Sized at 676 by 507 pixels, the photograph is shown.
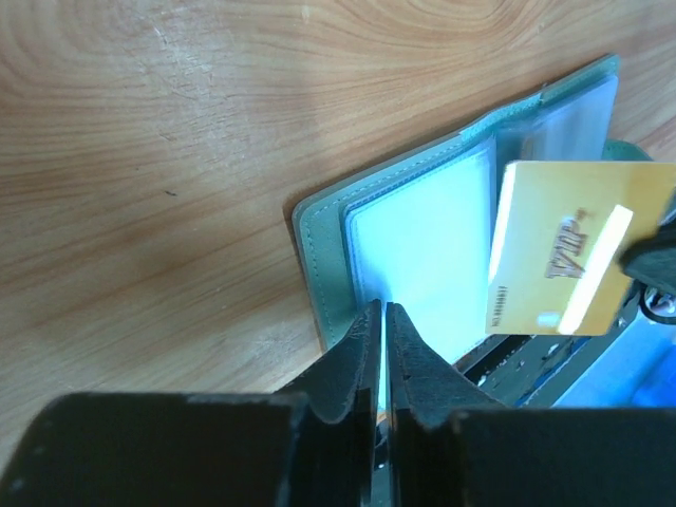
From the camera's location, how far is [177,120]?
0.308ft

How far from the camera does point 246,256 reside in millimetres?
118

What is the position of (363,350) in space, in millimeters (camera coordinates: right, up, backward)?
(6, -22, -103)

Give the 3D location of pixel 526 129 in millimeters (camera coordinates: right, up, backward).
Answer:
(64, 42, -149)

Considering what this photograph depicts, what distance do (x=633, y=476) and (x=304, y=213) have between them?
0.098m

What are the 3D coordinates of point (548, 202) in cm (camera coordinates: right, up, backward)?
(7.1, 1.7, -14.7)

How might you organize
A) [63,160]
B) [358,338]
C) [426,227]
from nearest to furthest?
[63,160] < [358,338] < [426,227]

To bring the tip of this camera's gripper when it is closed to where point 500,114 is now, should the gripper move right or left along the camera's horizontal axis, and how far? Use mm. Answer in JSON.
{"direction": "right", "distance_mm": 39}

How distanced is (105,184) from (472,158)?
0.342ft

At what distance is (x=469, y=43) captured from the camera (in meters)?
0.130

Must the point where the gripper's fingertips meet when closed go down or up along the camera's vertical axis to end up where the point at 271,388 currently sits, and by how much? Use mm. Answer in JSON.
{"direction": "down", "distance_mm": 23}

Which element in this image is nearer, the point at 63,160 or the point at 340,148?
the point at 63,160

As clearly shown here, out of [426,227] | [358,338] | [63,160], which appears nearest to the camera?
[63,160]

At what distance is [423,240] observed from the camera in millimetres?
149

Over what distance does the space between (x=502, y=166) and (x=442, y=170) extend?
30 mm

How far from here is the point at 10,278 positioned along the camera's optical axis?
0.090 m

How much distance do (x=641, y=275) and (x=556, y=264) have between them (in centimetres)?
3.0

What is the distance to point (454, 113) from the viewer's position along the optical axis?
0.457 ft

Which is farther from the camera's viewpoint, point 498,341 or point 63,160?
point 498,341

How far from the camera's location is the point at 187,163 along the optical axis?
9.9 cm

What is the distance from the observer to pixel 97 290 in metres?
0.100

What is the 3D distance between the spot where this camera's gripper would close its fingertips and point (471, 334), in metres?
0.067

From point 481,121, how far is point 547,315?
0.090m

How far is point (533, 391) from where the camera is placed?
0.308 metres

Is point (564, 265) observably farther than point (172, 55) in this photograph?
Yes

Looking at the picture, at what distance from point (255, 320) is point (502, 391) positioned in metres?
0.206

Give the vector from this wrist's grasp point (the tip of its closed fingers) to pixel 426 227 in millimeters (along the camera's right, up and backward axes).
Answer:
(14, 27, 2)
